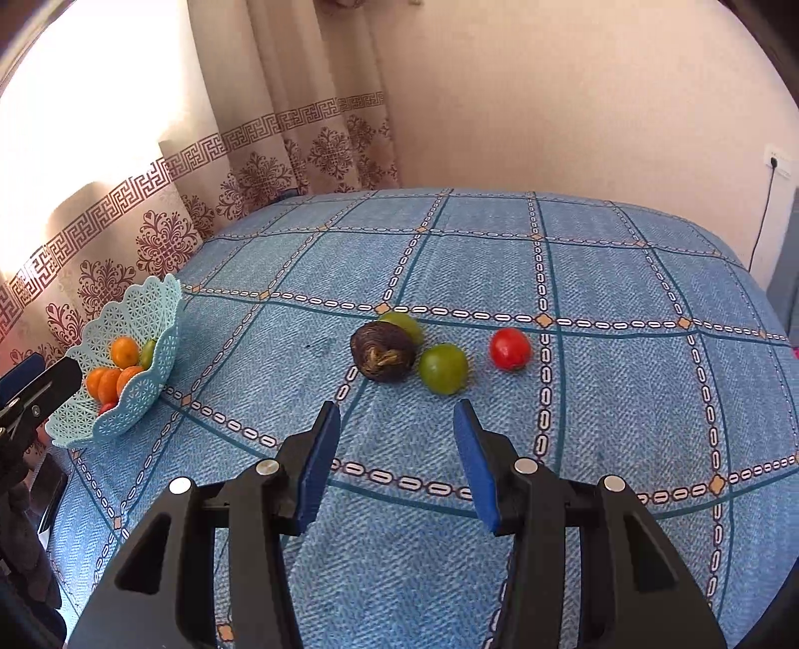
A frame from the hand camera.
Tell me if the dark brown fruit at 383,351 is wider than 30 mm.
Yes.
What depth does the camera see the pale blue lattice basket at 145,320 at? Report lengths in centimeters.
About 27.1 cm.
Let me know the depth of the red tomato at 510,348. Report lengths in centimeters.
It's about 17.4 cm away.
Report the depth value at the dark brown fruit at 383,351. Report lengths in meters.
Close to 0.178 m.
